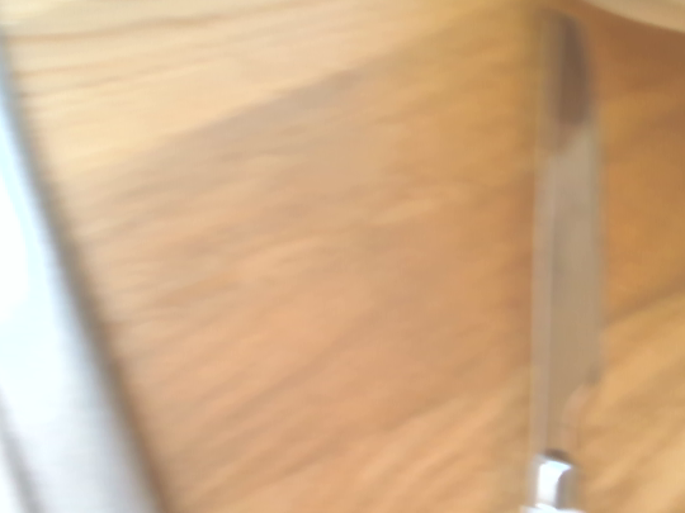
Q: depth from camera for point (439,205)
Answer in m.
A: 0.224 metres
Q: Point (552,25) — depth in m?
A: 0.235 metres
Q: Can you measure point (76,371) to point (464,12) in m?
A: 0.153 metres
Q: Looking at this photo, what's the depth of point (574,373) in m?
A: 0.218 metres
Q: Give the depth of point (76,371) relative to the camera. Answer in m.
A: 0.207 metres
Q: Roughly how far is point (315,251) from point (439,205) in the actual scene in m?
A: 0.039 metres
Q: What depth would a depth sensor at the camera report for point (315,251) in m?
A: 0.219 metres
